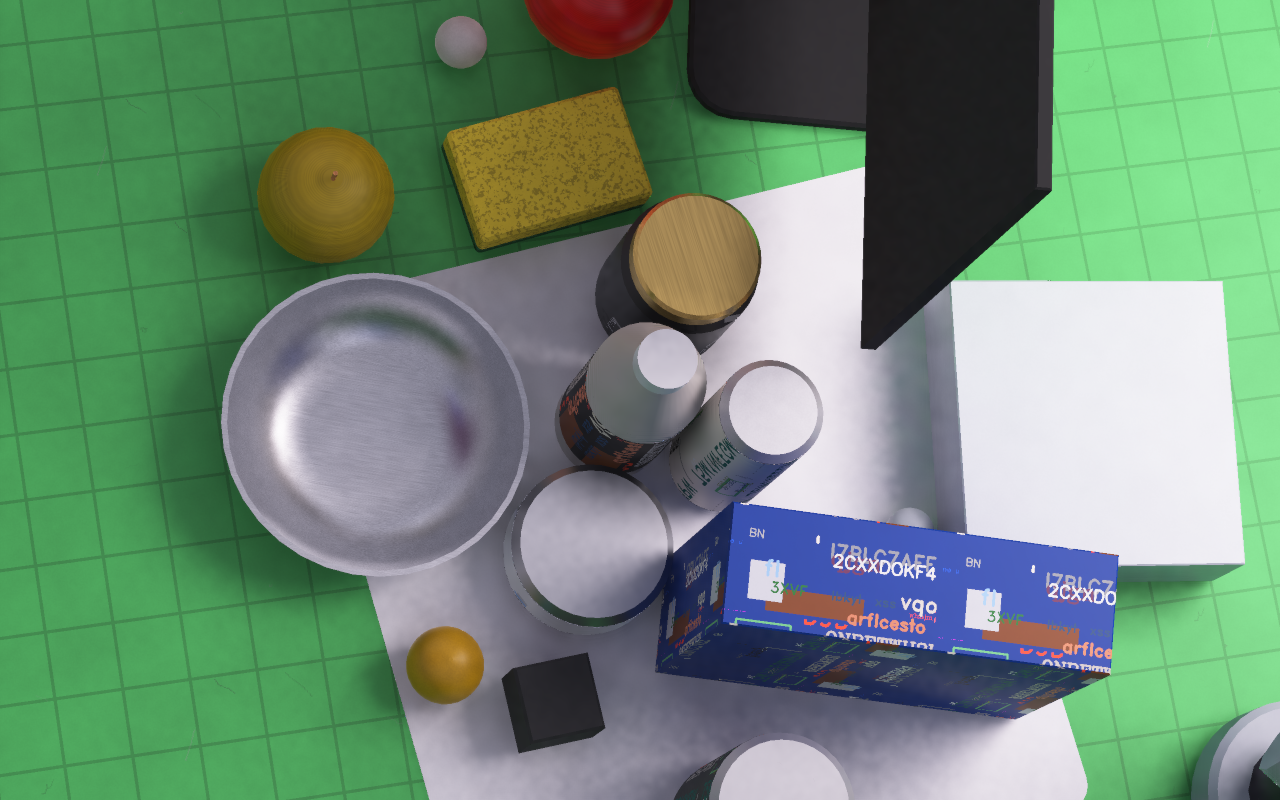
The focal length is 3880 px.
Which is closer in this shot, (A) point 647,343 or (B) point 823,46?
(A) point 647,343

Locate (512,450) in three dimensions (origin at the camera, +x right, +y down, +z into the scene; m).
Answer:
(-0.066, 0.026, 1.999)

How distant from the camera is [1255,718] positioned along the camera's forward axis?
204.0 centimetres

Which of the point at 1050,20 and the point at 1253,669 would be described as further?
the point at 1253,669

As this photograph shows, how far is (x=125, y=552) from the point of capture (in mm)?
1980

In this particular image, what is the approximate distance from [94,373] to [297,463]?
0.11 meters

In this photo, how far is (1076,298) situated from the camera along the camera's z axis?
6.732 ft

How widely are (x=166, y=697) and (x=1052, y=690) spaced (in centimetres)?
44.8

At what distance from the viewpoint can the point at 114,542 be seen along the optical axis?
6.494 ft

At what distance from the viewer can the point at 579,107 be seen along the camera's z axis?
6.731 feet

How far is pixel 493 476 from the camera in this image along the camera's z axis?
2002 mm

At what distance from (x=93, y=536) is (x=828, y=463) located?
390 millimetres

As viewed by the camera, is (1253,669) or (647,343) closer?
(647,343)

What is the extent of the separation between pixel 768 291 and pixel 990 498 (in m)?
0.17

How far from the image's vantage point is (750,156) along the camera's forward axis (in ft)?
6.86

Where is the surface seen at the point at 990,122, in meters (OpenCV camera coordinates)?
(0.161, -0.127, 1.779)

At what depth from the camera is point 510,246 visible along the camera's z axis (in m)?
2.05
